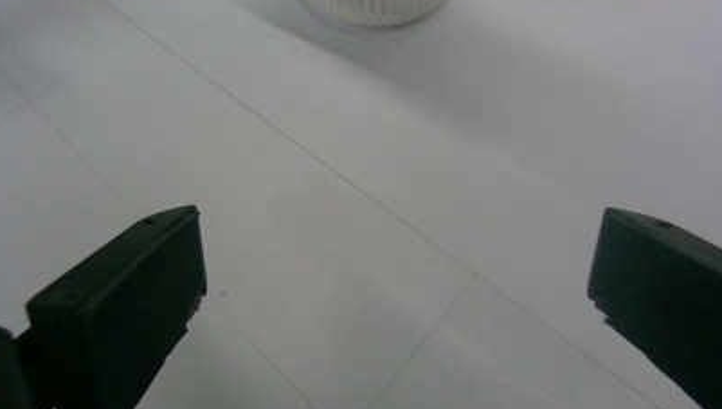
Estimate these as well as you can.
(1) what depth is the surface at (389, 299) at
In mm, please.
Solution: About 185 mm.
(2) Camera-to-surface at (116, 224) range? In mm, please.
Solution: 217 mm from the camera.
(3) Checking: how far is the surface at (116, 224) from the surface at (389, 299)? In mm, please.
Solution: About 157 mm apart.
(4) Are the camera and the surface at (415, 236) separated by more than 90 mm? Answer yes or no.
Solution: Yes
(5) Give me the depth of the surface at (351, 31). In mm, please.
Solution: 273 mm, roughly.
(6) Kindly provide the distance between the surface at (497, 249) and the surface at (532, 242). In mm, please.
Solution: I get 17 mm.
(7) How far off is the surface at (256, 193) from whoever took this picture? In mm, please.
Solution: That's 218 mm.
